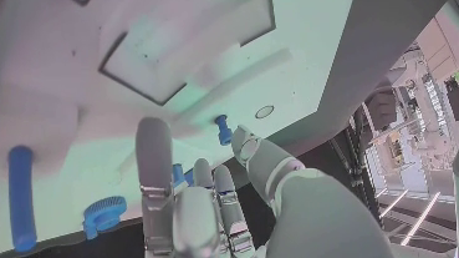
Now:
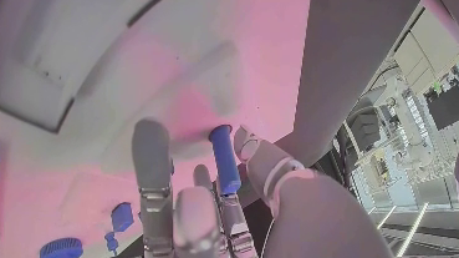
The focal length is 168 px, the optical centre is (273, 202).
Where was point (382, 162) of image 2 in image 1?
[397, 144]
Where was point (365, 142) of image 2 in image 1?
[381, 122]
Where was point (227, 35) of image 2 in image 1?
[284, 45]
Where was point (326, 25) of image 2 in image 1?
[355, 35]
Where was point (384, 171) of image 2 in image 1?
[399, 153]
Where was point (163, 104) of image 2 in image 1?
[230, 89]
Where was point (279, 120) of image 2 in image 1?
[307, 102]
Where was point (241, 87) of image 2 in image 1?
[286, 79]
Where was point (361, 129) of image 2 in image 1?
[378, 108]
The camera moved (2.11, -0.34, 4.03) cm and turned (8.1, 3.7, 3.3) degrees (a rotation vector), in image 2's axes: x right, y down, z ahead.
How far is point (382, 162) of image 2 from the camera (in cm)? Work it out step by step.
Same point in image 1: (397, 144)
Lens distortion: too large to triangulate
Depth by eye ≈ 296.3 cm
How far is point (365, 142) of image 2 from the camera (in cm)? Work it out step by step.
Same point in image 1: (381, 122)
Lens distortion: too large to triangulate
Depth by eye ≈ 175.2 cm
